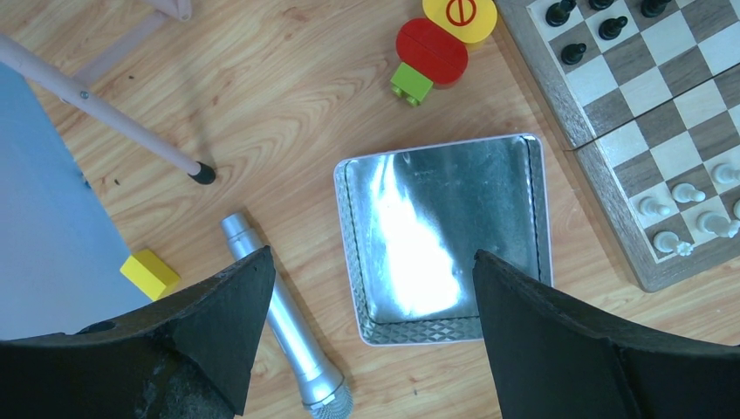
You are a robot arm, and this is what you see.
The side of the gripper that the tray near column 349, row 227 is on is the left.
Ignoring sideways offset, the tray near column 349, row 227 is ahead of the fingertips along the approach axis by 14cm.
